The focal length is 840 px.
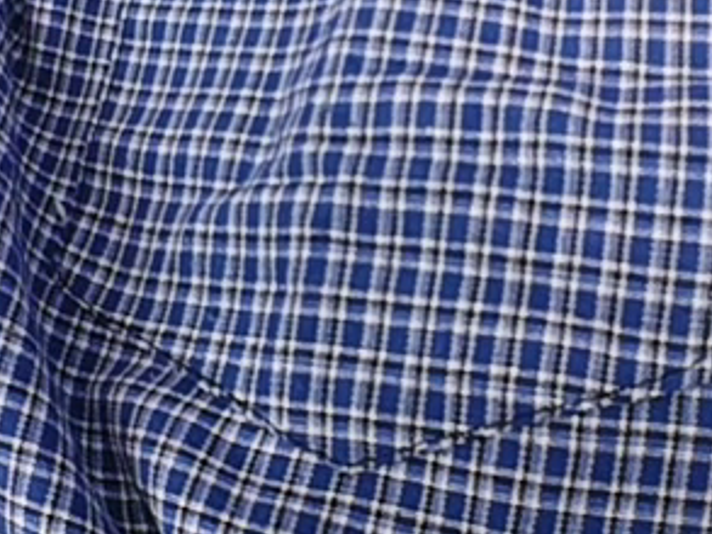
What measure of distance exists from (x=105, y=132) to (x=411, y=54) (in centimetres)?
6.7

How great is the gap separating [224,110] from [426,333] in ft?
0.198

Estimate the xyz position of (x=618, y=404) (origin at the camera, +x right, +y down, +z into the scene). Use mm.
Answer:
(40, 21, 122)

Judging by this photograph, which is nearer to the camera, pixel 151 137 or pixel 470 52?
pixel 470 52

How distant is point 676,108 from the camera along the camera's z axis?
127 millimetres

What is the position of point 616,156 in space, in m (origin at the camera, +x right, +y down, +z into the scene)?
(0.041, -0.017, 0.128)

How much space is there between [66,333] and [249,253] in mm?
41

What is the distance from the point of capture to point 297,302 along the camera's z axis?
0.141 m

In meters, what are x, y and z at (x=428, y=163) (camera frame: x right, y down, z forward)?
(0.012, -0.017, 0.138)

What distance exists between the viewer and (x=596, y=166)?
12.9 cm

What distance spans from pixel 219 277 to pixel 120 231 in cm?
2.7

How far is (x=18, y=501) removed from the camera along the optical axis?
0.126 meters

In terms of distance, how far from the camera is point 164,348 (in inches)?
6.01

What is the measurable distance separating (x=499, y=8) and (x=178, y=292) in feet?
0.258

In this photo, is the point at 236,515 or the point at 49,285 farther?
the point at 49,285

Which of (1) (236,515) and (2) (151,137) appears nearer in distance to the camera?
(1) (236,515)

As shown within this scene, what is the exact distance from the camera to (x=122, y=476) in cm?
13.9

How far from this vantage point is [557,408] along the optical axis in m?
0.124

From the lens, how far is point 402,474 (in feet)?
0.434

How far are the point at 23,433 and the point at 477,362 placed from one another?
74 mm

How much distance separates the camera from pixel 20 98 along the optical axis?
0.556 feet
